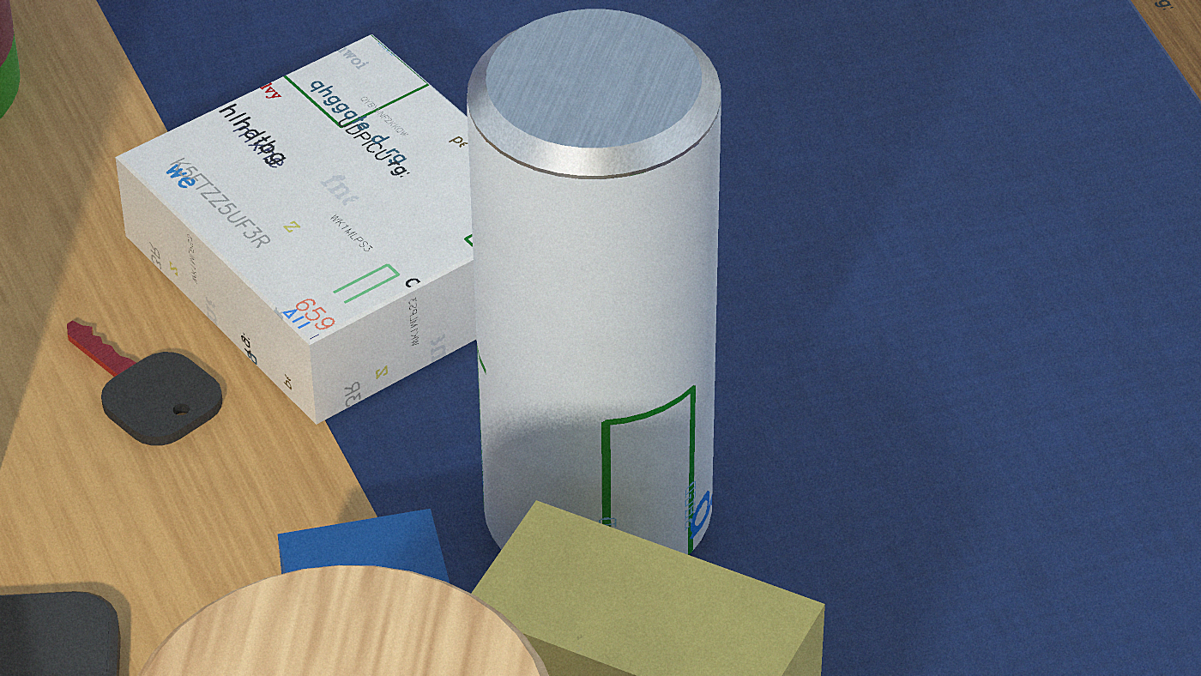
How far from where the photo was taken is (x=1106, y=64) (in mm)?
957

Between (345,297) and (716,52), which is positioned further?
(716,52)

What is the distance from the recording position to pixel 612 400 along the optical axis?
776 millimetres

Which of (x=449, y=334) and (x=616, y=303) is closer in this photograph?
(x=616, y=303)

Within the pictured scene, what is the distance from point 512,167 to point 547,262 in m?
0.024

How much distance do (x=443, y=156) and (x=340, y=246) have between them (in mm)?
40

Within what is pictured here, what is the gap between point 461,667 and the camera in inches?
24.57

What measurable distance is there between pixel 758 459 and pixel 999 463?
0.057m

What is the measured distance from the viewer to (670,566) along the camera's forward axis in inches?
30.22

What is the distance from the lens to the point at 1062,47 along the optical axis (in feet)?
3.159

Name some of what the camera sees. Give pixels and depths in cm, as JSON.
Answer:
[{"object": "key", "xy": [151, 390], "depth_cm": 86.6}, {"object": "box", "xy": [318, 224], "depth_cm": 87.1}]

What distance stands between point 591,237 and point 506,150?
0.026 metres

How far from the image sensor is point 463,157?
0.889 metres

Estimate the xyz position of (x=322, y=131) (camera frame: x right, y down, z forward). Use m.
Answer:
(-0.069, -0.051, 0.896)

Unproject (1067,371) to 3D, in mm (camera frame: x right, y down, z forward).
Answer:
(114, 8, 874)

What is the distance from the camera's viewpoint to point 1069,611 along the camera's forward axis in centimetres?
81.8

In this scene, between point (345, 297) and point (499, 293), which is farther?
point (345, 297)

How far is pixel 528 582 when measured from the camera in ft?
2.508
